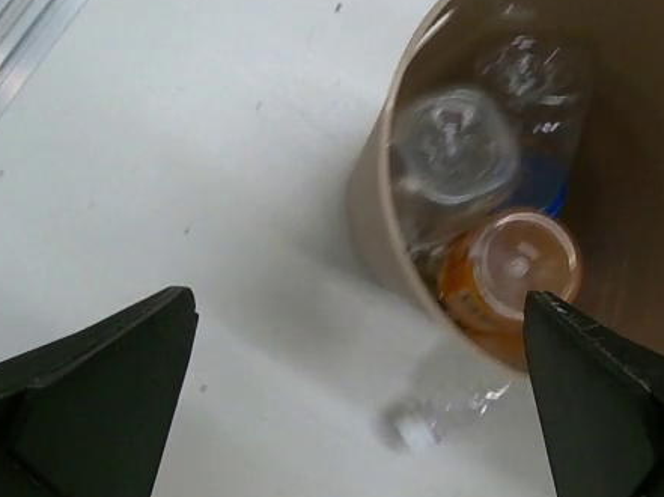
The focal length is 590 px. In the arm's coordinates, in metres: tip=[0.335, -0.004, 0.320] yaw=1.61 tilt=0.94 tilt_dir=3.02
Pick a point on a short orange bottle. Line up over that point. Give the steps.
Short orange bottle: pixel (517, 267)
Spot straight below the gripper: (288, 273)
Offset right in the picture ≈ 0.112 m
Offset up in the picture ≈ 0.007 m
Picture right, in the arm's axes = (cos(yaw), sin(yaw)) = (cos(1.61), sin(1.61)) = (-0.039, 0.999)
Picture up, in the arm's axes = (-sin(yaw), cos(yaw)) = (-0.999, -0.039)
Move = offset right * picture right + offset up * picture up = 0.112 * (-0.039, 0.999) + 0.007 * (-0.999, -0.039) = (-0.011, 0.112) m
Target = tip + move = (0.335, -0.004) + (-0.011, 0.112) = (0.324, 0.108) m
Distance to move = sqrt((-0.011)^2 + 0.112^2) = 0.113 m
Lined up to begin with (within 0.02 m)? 0.113 >= 0.02, so no
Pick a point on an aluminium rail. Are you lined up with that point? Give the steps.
Aluminium rail: pixel (29, 36)
Spot straight below the gripper: (288, 273)
Offset right in the picture ≈ -0.193 m
Offset up in the picture ≈ 0.176 m
Picture right, in the arm's axes = (cos(yaw), sin(yaw)) = (cos(1.61), sin(1.61)) = (-0.039, 0.999)
Picture up, in the arm's axes = (-sin(yaw), cos(yaw)) = (-0.999, -0.039)
Move = offset right * picture right + offset up * picture up = -0.193 * (-0.039, 0.999) + 0.176 * (-0.999, -0.039) = (-0.168, -0.200) m
Target = tip + move = (0.335, -0.004) + (-0.168, -0.200) = (0.167, -0.204) m
Distance to move = sqrt((-0.168)^2 + (-0.200)^2) = 0.261 m
Lined up (within 0.02 m)? 0.261 >= 0.02, so no
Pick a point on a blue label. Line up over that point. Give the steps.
Blue label: pixel (542, 181)
Spot straight below the gripper: (288, 273)
Offset right in the picture ≈ 0.143 m
Offset up in the picture ≈ 0.057 m
Picture right, in the arm's axes = (cos(yaw), sin(yaw)) = (cos(1.61), sin(1.61)) = (-0.039, 0.999)
Picture up, in the arm's axes = (-sin(yaw), cos(yaw)) = (-0.999, -0.039)
Move = offset right * picture right + offset up * picture up = 0.143 * (-0.039, 0.999) + 0.057 * (-0.999, -0.039) = (-0.063, 0.141) m
Target = tip + move = (0.335, -0.004) + (-0.063, 0.141) = (0.272, 0.137) m
Distance to move = sqrt((-0.063)^2 + 0.141^2) = 0.154 m
Lined up to begin with (within 0.02 m)? 0.154 >= 0.02, so no
